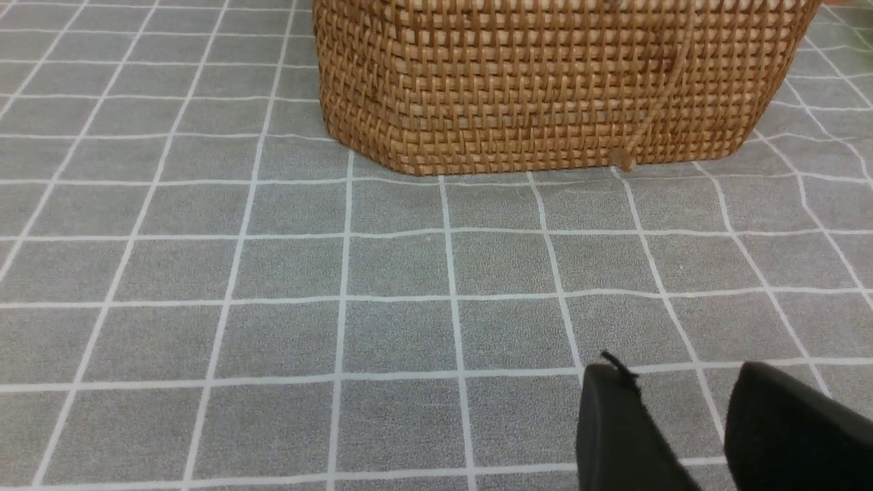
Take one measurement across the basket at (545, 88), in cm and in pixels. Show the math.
Actual size ≈ 24.5 cm
Opposite edges: (319, 87), (778, 87)
Size in pixels = 778 − 319 = 459 px
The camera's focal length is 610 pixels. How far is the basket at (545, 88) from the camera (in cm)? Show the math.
Depth = focal length × actual size ÷ size in pixels = 610 × 24.5 ÷ 459 = 32.6 cm
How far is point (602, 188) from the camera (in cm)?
32.8
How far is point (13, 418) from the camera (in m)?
0.22
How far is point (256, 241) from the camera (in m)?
0.29
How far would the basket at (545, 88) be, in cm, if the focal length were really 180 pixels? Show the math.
Depth = focal length × actual size ÷ size in pixels = 180 × 24.5 ÷ 459 = 9.6 cm
